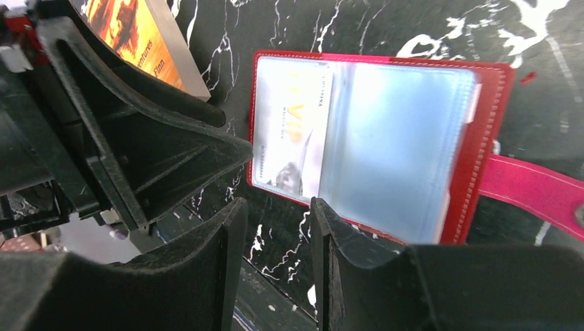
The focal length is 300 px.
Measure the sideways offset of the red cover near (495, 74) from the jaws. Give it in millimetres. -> Right 101 mm
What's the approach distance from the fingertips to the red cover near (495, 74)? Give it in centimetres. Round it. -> 4 cm
